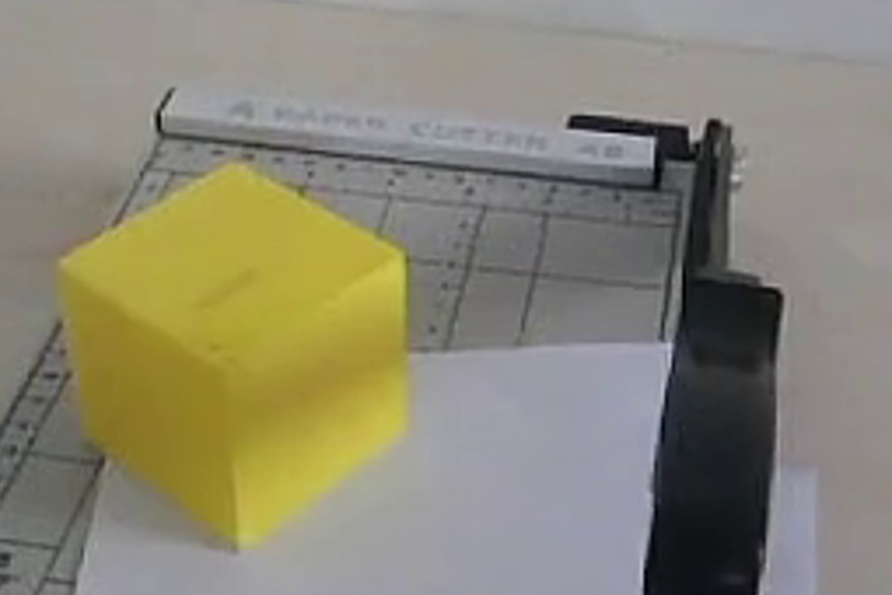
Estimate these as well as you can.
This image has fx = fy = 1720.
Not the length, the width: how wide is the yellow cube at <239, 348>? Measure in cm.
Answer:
Approximately 9.3 cm
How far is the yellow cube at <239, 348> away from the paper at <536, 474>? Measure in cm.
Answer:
Approximately 9.4 cm
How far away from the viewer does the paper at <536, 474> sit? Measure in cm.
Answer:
Approximately 44.5 cm
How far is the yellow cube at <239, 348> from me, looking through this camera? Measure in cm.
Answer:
Approximately 39.4 cm
